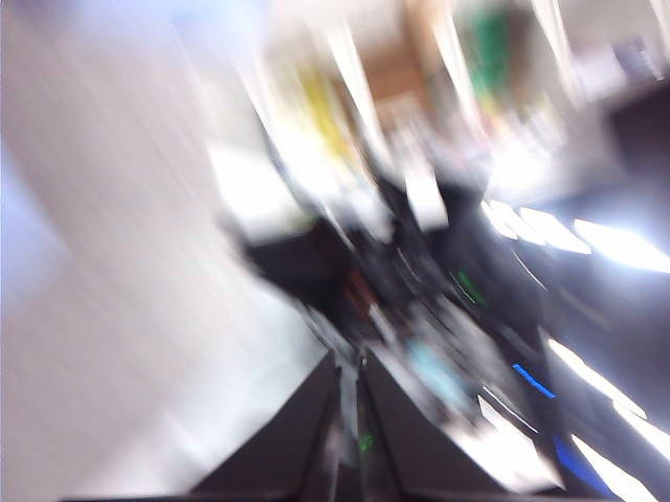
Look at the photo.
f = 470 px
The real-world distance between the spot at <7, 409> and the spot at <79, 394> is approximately 7.2cm.
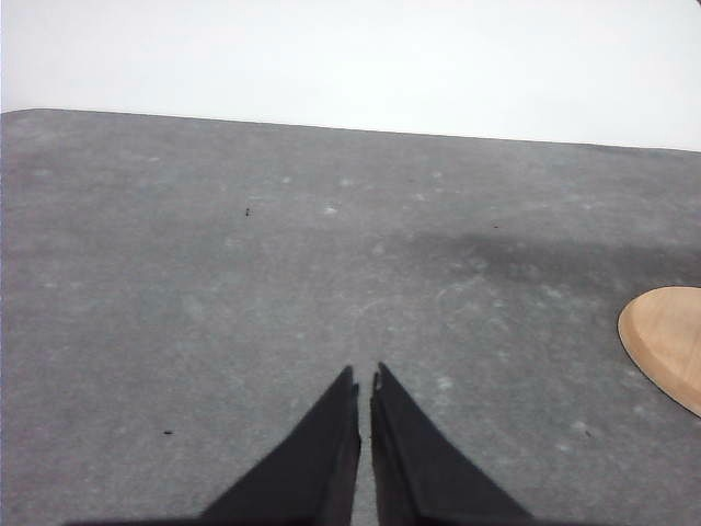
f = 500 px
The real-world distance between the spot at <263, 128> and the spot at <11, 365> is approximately 47.8cm.
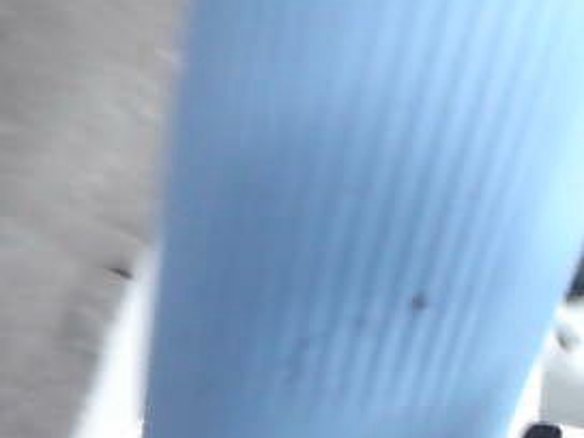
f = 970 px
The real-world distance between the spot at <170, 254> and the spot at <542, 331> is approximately 6.0cm.
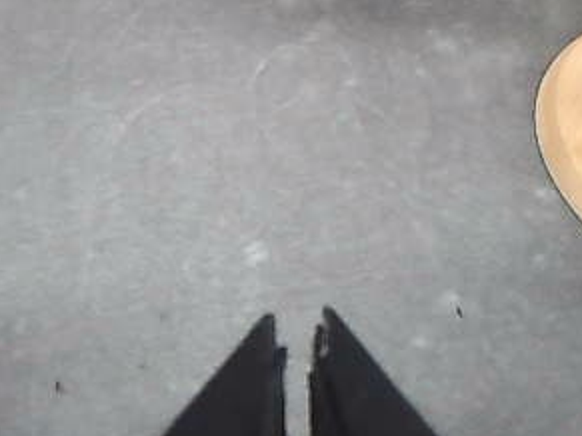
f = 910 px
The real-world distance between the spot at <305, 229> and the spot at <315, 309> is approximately 3.5cm.
